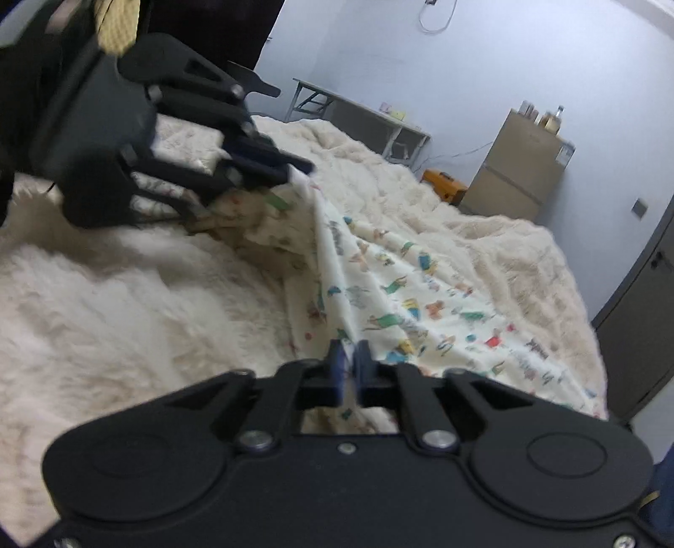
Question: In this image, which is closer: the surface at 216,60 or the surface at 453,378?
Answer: The surface at 453,378.

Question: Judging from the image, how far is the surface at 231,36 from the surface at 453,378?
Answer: 2.31m.

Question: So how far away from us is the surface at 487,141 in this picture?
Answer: 1.67m.

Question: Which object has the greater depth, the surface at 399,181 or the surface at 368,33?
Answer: The surface at 368,33.

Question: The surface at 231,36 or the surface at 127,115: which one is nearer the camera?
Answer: The surface at 127,115.

